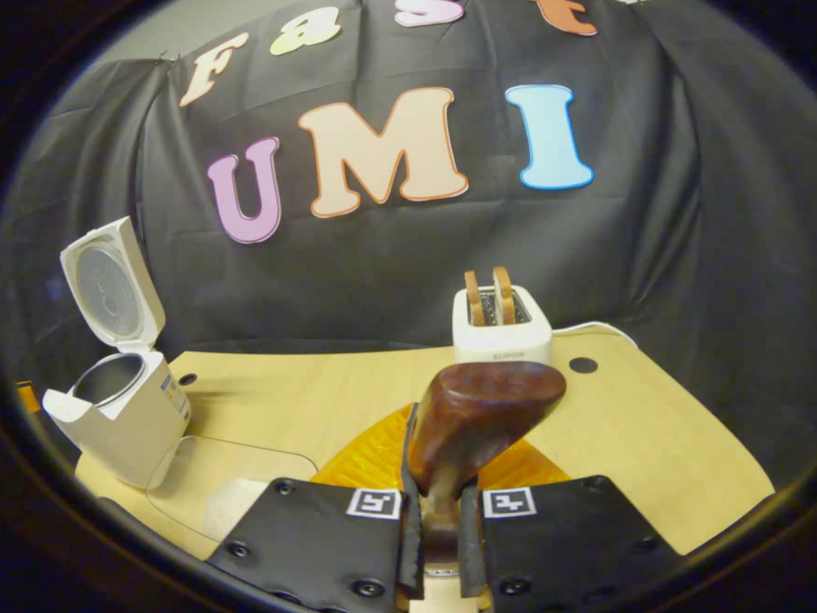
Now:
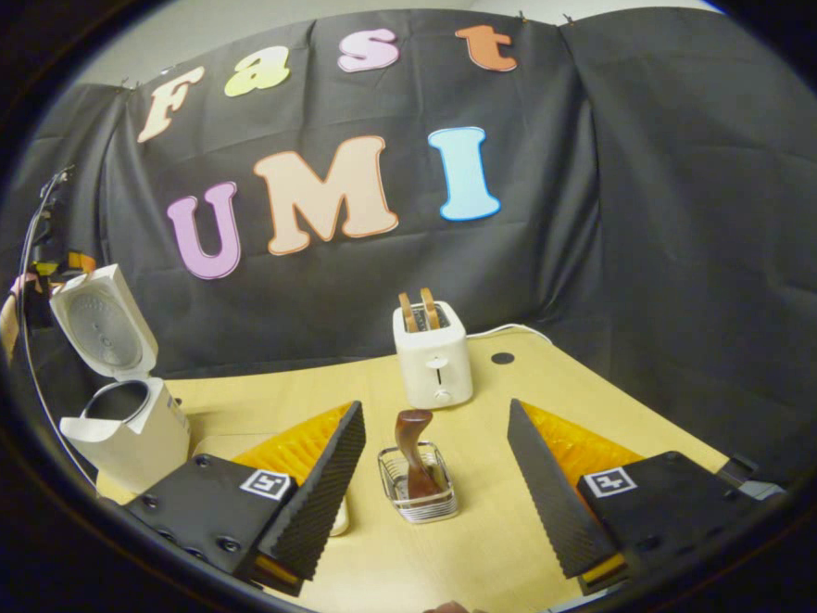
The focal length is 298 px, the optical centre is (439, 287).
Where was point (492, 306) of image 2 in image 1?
[577, 297]
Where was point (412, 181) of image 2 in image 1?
[486, 140]
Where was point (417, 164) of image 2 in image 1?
[492, 122]
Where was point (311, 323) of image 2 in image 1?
[357, 299]
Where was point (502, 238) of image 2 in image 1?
[594, 215]
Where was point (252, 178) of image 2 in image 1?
[297, 132]
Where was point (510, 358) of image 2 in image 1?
[592, 365]
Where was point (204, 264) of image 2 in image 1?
[242, 227]
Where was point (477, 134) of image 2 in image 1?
[563, 93]
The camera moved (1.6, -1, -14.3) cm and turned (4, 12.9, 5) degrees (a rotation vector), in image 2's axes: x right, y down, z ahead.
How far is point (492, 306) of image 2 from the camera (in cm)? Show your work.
In image 1: (577, 297)
Lens distortion: too large to triangulate
Estimated depth ≈ 80.8 cm
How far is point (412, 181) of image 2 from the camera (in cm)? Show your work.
In image 1: (486, 140)
Lens distortion: too large to triangulate
Estimated depth ≈ 76.3 cm
